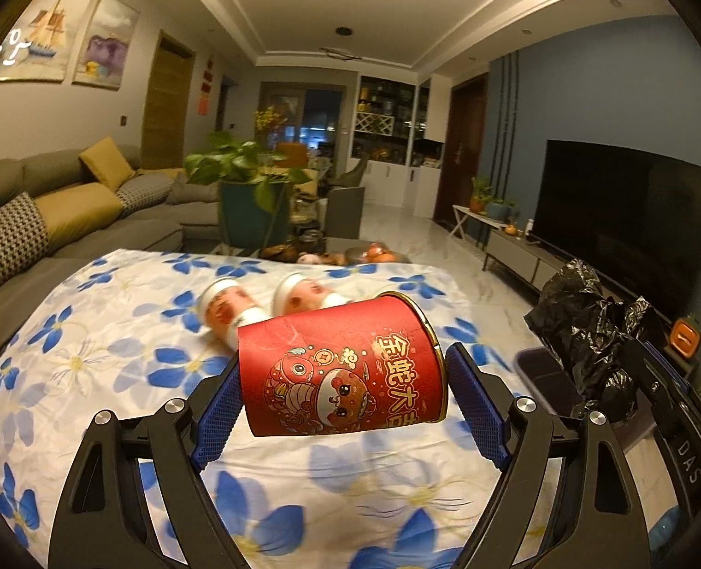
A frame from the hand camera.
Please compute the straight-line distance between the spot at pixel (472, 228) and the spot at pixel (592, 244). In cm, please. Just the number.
171.3

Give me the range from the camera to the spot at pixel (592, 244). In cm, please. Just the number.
124.4

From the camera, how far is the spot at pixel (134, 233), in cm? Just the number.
98.8

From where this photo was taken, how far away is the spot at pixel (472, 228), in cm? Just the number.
290.8

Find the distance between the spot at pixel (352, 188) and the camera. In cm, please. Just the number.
197.0

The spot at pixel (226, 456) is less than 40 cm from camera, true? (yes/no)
Yes

